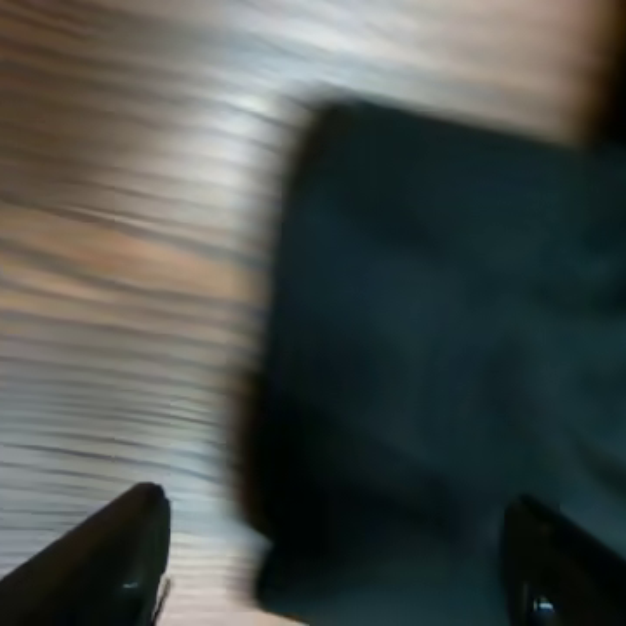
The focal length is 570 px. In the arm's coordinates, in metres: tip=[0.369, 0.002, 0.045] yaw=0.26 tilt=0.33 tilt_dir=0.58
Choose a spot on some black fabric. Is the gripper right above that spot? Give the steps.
Black fabric: at (578, 329)
Where the gripper would land: (269, 375)
Offset right in the picture: about 0.092 m
Offset up in the picture: about 0.003 m
Picture right, in the arm's axes = (cos(yaw), sin(yaw)) = (cos(0.26), sin(0.26)) = (0.966, 0.257)
Picture up, in the arm's axes = (-sin(yaw), cos(yaw)) = (-0.257, 0.966)
Move = offset right * picture right + offset up * picture up = 0.092 * (0.966, 0.257) + 0.003 * (-0.257, 0.966) = (0.088, 0.027) m
Goal = tip + move = (0.369, 0.002) + (0.088, 0.027) = (0.457, 0.029) m
Length of the move = sqrt(0.088^2 + 0.027^2) = 0.092 m
Lined up (within 0.02 m)? 0.092 >= 0.02, so no
